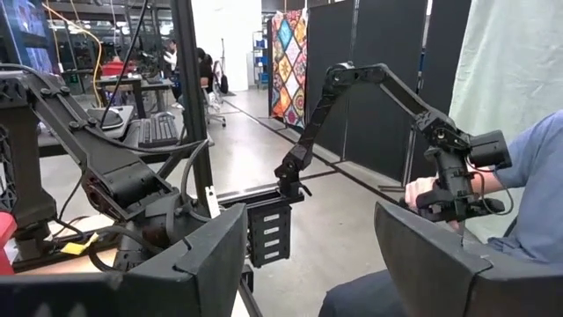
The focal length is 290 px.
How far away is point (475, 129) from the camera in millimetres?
1964

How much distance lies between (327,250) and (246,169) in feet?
5.306

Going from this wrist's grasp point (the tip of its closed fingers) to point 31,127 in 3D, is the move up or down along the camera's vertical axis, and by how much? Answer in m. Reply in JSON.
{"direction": "up", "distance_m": 0.077}

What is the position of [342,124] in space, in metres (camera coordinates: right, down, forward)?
(0.693, -0.433, 3.358)

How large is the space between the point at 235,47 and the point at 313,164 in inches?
132.75

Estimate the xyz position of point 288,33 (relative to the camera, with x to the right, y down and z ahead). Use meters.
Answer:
(0.061, -1.794, 3.970)

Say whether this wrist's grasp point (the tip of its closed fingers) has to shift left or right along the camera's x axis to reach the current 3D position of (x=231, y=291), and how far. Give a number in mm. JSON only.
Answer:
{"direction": "left", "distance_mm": 25}

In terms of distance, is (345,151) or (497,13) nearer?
(497,13)

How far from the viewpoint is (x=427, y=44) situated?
2263mm

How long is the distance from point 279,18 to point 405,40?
89.04 inches

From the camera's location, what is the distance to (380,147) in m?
2.933

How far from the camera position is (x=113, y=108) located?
129.9 centimetres

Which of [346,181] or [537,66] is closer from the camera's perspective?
[537,66]

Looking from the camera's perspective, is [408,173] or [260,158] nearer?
[408,173]

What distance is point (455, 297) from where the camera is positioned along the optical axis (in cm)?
6.3

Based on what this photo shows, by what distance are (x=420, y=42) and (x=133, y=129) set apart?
222.6 centimetres

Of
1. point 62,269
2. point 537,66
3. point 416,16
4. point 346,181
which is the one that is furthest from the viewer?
point 346,181

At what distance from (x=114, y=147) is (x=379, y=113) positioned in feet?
9.080

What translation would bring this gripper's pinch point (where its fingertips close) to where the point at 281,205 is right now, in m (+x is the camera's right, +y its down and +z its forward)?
(-0.018, 0.106, 0.702)

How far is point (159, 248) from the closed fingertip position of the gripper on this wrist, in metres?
0.273

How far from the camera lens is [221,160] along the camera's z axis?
3502 mm

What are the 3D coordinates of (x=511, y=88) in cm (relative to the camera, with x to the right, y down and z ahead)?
(140.9, -45.1, 174.2)

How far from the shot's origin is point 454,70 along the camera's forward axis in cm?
211.9

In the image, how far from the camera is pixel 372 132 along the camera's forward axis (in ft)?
9.776

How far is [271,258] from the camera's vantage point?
84.4 centimetres

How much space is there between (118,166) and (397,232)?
371 millimetres

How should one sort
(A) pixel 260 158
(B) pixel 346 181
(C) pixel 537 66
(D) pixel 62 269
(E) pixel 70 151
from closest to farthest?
(E) pixel 70 151 < (D) pixel 62 269 < (C) pixel 537 66 < (B) pixel 346 181 < (A) pixel 260 158
